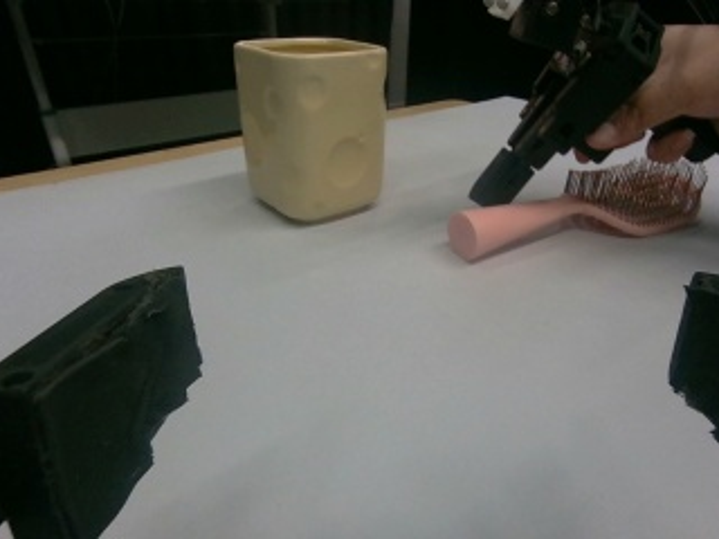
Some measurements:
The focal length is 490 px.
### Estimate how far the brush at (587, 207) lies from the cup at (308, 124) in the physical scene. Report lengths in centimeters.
roughly 19.9 centimeters

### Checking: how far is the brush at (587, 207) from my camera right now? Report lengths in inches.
roughly 13.1 inches

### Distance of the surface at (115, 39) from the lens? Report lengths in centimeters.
roughly 155.0 centimeters

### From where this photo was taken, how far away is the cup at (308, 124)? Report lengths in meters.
roughly 0.299 meters

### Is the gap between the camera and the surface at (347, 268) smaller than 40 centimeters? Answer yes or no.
yes

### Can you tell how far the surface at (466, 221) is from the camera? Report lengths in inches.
roughly 11.5 inches

